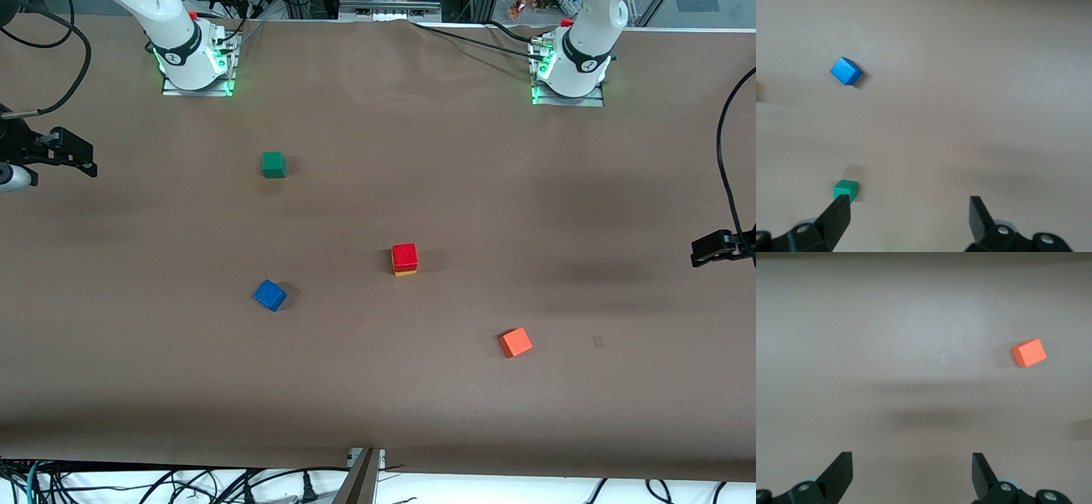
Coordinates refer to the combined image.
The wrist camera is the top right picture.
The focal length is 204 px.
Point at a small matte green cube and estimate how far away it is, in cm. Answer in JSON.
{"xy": [846, 190], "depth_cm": 55.8}
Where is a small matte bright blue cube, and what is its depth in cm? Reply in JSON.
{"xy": [846, 71], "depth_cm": 49.8}
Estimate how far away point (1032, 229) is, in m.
0.609
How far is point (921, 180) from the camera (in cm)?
59.5
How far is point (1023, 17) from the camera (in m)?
0.501
